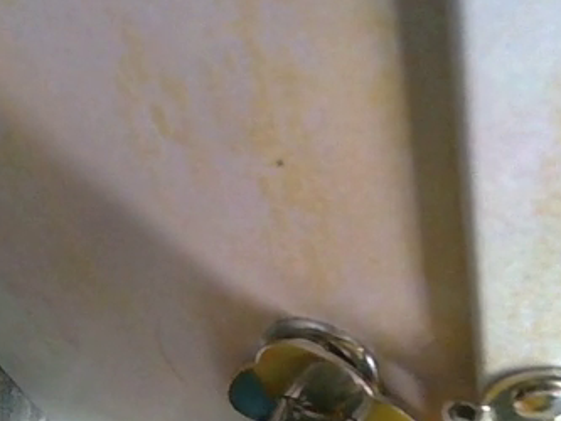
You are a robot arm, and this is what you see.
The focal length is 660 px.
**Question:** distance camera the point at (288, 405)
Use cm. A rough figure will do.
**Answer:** 7 centimeters

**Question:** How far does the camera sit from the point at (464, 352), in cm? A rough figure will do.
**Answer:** 6 centimeters

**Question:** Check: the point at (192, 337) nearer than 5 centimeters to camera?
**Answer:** No

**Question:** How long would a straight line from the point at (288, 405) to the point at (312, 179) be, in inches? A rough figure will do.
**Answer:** 1 inch

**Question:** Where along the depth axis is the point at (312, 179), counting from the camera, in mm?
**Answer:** 54 millimeters

